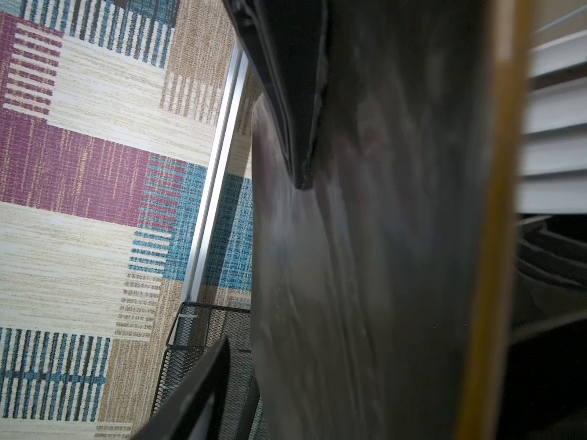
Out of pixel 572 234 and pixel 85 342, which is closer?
pixel 572 234

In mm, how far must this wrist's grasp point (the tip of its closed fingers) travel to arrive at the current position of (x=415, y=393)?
42

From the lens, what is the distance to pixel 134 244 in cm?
46.8

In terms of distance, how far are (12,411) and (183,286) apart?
365mm

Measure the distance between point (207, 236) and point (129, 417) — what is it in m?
0.382

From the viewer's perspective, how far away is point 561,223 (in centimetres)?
11.5

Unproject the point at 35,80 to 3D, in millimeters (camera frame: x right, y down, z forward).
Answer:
(-421, -214, 404)

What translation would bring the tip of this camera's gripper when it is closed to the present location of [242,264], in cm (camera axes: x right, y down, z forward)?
(-10.7, 3.8, 42.2)

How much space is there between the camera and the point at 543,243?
108 mm

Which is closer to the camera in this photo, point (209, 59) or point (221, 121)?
point (221, 121)

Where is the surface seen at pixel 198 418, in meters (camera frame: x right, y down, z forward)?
(-0.025, 0.049, 0.067)

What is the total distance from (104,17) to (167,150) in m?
0.225

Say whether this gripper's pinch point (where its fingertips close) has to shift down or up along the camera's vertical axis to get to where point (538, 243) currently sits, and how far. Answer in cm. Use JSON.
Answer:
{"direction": "up", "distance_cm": 3.8}

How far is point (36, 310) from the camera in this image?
447 millimetres

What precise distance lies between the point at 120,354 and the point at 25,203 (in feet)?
0.982

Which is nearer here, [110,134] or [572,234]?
[572,234]

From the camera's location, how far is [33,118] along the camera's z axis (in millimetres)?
410

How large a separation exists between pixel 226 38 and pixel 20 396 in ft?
2.354

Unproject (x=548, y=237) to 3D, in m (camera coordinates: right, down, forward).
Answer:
(0.117, 0.007, 0.110)

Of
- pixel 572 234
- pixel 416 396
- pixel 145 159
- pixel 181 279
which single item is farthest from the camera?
pixel 181 279

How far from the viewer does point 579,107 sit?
11.5 centimetres

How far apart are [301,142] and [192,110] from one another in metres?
0.447

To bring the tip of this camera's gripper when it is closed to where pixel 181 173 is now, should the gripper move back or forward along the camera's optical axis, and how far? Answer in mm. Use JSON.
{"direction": "forward", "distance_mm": 375}

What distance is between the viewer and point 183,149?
46.6 cm

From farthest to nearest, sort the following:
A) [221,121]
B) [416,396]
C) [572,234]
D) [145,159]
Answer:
[145,159]
[221,121]
[572,234]
[416,396]

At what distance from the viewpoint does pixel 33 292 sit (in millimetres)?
442

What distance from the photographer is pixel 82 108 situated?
423mm
